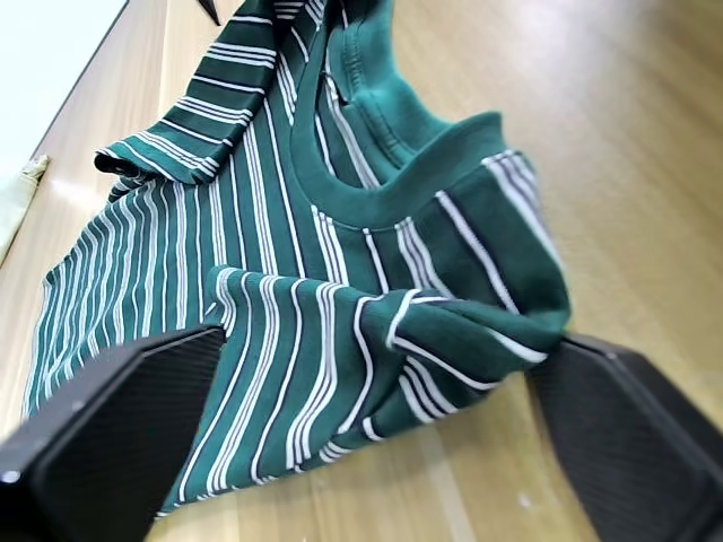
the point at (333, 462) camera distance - 0.111 m
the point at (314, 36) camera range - 0.191 m
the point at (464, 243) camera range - 0.087 m
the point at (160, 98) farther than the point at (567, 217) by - 0.231 m
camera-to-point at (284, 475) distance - 0.118 m
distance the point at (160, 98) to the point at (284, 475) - 0.370 m
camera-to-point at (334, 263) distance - 0.139 m
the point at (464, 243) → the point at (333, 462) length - 0.080 m
